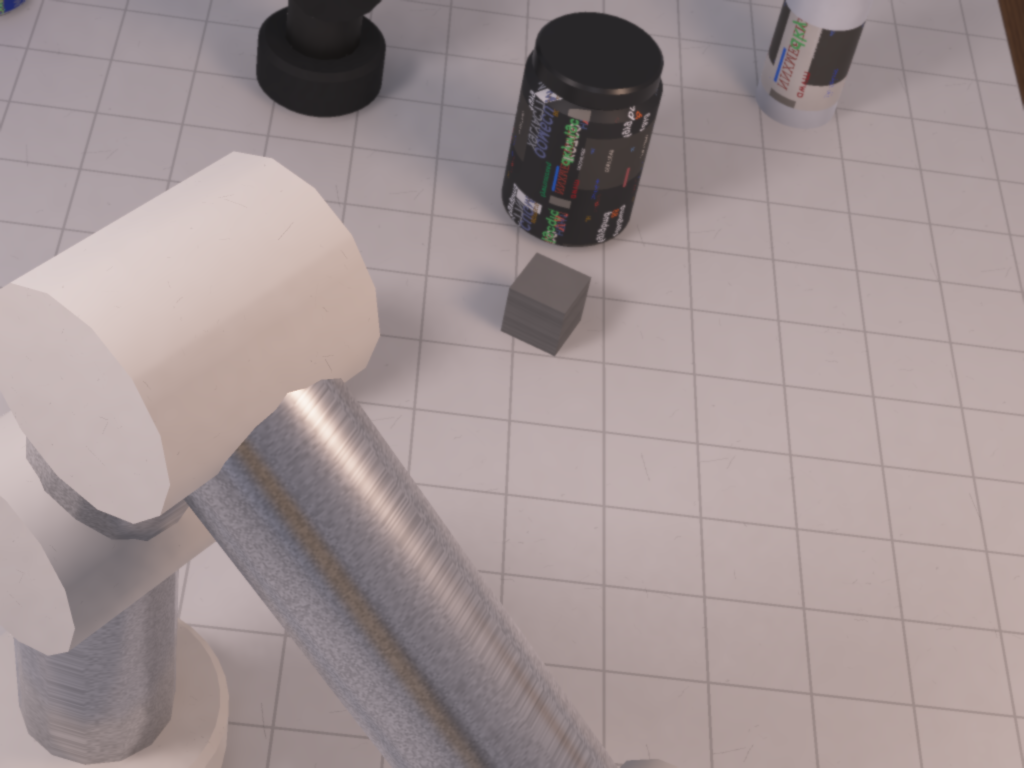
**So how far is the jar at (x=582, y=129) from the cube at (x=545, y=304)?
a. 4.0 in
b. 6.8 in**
a

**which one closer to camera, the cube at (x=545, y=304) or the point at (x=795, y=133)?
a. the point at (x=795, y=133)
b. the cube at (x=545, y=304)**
b

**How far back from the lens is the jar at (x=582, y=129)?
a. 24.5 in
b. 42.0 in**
b

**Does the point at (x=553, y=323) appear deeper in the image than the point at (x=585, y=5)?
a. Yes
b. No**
b

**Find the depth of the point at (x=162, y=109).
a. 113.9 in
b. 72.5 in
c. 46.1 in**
c

